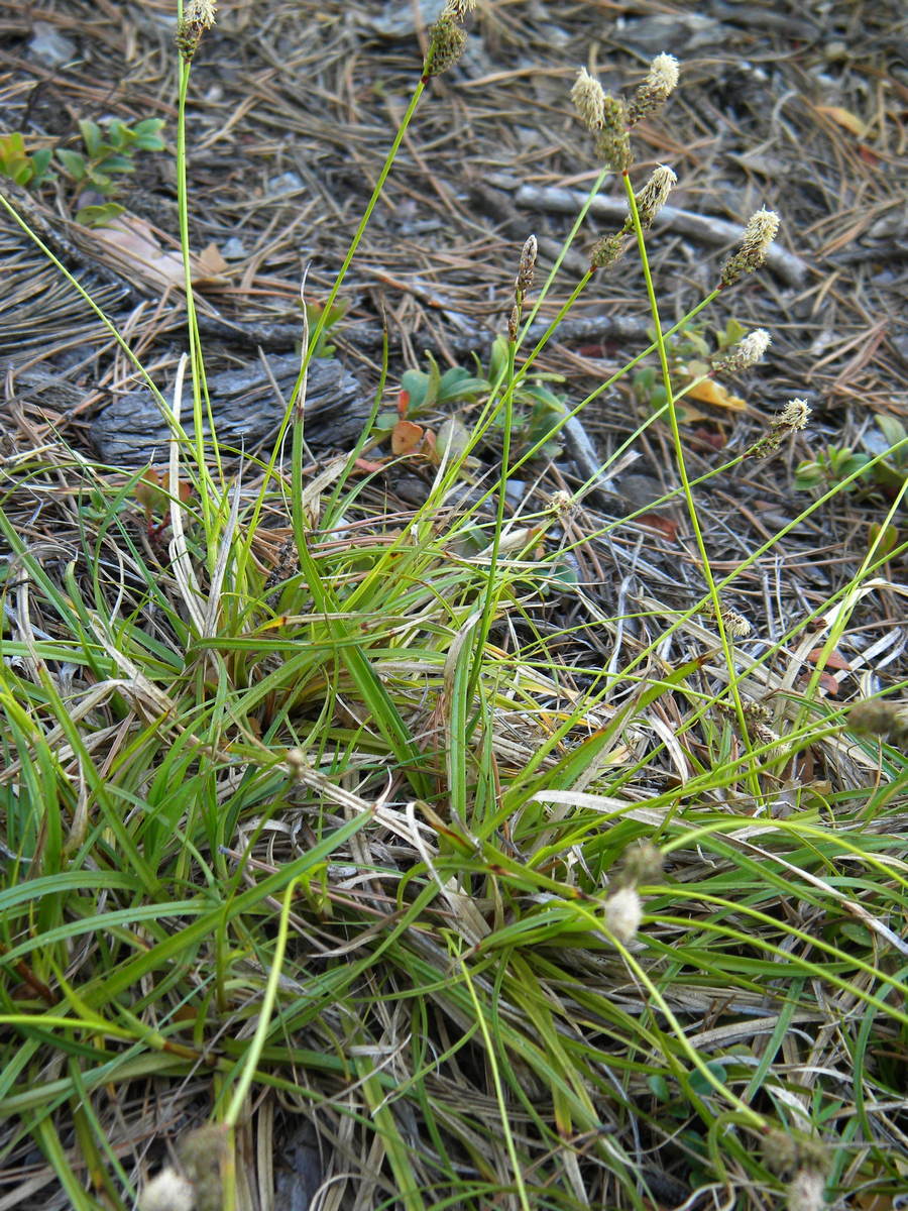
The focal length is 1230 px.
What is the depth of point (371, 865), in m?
0.26
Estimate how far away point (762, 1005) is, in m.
0.26
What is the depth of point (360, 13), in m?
0.55
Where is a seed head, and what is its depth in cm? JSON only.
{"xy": [522, 285], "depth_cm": 25.5}
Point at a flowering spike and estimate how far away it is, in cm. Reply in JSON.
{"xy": [751, 247], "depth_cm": 26.6}
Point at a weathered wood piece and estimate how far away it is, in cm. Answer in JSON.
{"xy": [238, 412], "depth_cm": 36.7}
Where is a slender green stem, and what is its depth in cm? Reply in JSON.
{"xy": [682, 467], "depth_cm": 26.9}
